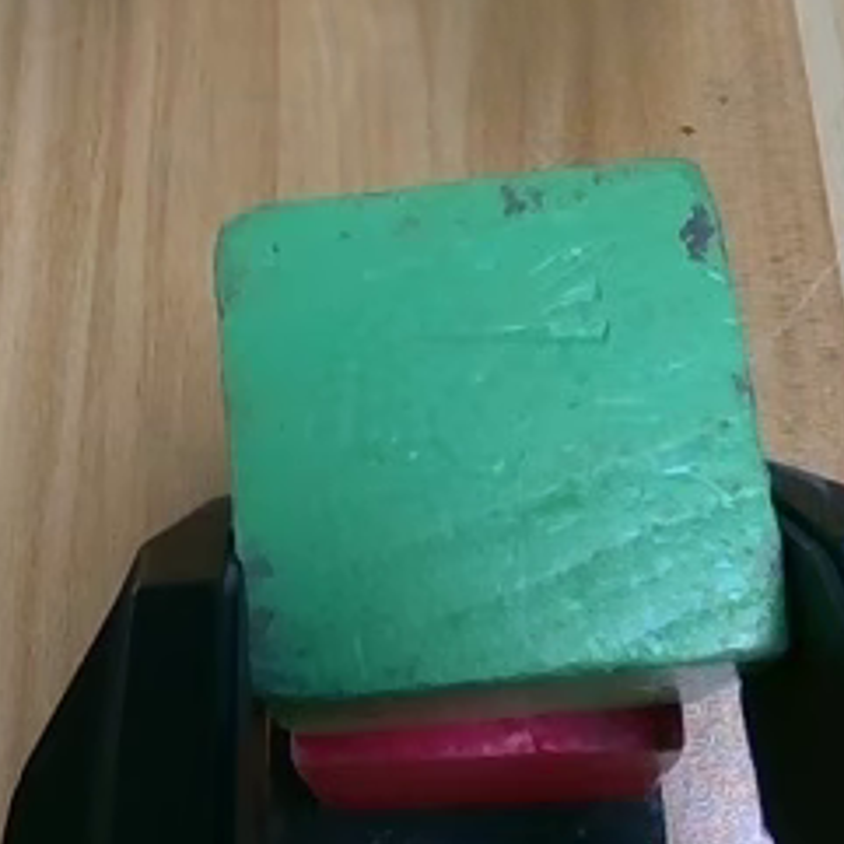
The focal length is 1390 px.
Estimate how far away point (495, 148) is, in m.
0.206
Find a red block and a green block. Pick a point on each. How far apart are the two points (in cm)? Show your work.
Red block: pixel (569, 754), depth ≈ 12.2 cm
Green block: pixel (499, 474), depth ≈ 10.6 cm
Gap in the image plane ≈ 2.6 cm
Depth gap = 12.2 - 10.6 = 1.6 cm
Total distance = √(gap in the image plane² + depth gap²) = √(2.6² + 1.6²) = 3.1 cm
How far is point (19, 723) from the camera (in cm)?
18.3
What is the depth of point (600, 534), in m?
0.103
